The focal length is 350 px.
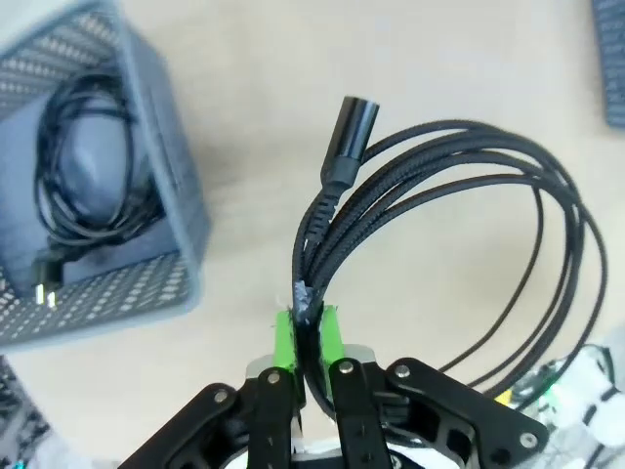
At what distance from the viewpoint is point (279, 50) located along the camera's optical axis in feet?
0.944

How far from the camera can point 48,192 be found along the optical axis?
11.12 inches

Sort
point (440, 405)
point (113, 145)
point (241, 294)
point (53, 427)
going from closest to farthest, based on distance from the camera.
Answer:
point (440, 405), point (113, 145), point (241, 294), point (53, 427)

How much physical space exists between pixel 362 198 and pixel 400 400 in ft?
0.233

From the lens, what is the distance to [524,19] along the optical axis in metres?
0.294

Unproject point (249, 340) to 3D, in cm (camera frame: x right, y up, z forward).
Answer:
(-7.1, -11.1, 37.8)

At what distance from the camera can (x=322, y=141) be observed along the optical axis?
319mm

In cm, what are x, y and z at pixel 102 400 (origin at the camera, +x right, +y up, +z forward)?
(-28.7, -21.7, 38.6)

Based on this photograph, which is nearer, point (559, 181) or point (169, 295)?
point (559, 181)

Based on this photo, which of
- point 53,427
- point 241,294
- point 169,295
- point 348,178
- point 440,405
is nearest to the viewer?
point 440,405

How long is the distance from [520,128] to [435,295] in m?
0.216

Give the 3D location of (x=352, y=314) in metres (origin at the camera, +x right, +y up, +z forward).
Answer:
(0.042, -0.081, 0.382)

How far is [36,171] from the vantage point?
27.8 centimetres

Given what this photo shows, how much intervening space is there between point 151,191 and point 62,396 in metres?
0.346

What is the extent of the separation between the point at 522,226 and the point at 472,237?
7.5 centimetres

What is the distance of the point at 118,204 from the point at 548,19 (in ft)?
1.714

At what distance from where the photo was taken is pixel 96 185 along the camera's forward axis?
0.300 m

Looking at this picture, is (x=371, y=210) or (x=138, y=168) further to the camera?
(x=138, y=168)

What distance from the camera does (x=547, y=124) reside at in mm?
337

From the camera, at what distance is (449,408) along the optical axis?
85 mm

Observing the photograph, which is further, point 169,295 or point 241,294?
point 241,294

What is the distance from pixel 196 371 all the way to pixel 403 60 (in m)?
0.406

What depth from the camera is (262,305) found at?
0.366 m
